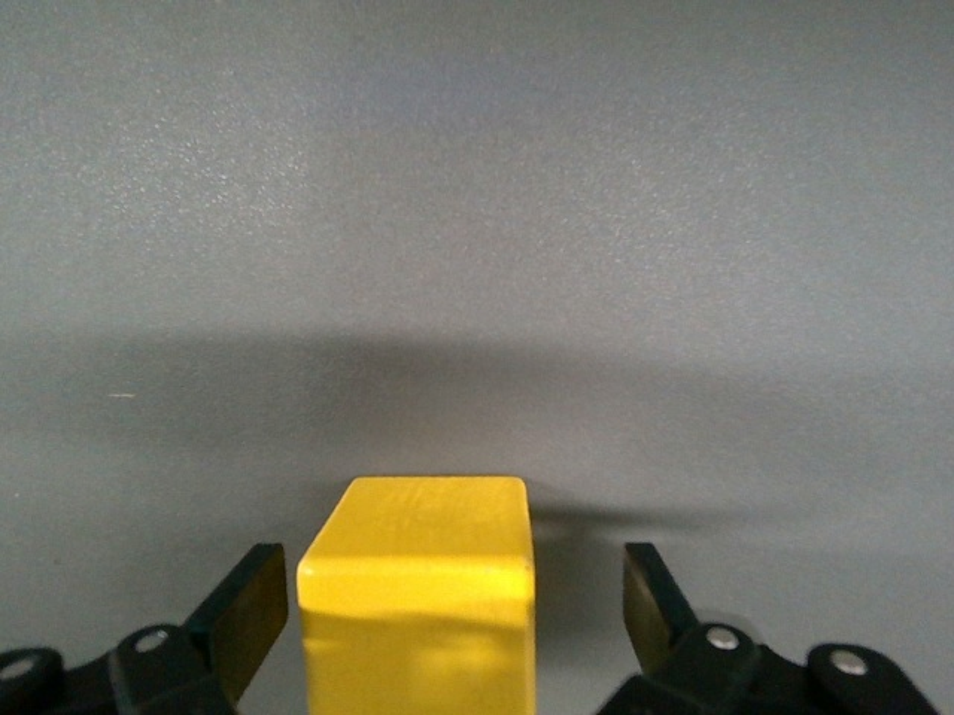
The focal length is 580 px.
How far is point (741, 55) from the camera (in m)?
0.150
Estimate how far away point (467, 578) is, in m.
0.118
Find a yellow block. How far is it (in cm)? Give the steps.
Location: (415, 577)
Endpoints: (298, 595), (532, 595)
Span in the image = 532 - 298 = 234 px
True span ~ 4.8 cm
Depth = focal length * true span / span in the image = 580 * 4.8 / 234 = 11.9 cm
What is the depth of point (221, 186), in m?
0.156
